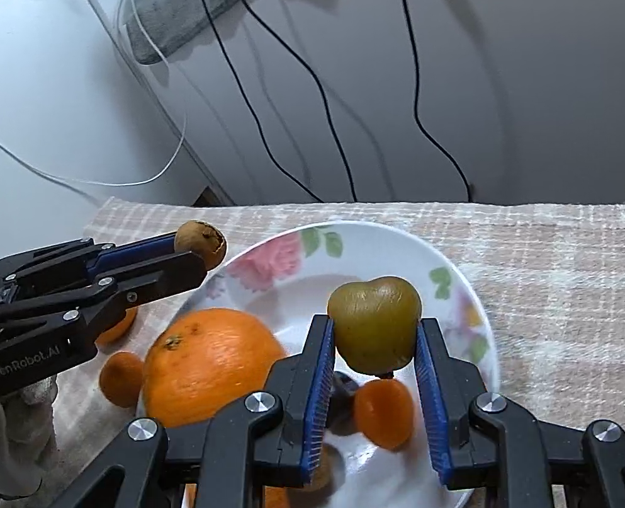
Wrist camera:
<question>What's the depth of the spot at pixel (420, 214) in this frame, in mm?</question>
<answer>226 millimeters</answer>
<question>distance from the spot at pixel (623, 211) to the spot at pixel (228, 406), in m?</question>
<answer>0.206 meters</answer>
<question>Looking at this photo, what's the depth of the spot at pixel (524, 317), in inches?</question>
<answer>6.1 inches</answer>
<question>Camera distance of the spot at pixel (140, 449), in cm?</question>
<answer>6.7 centimeters</answer>
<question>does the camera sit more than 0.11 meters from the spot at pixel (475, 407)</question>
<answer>no</answer>
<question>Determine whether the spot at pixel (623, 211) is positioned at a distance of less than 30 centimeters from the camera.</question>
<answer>yes</answer>
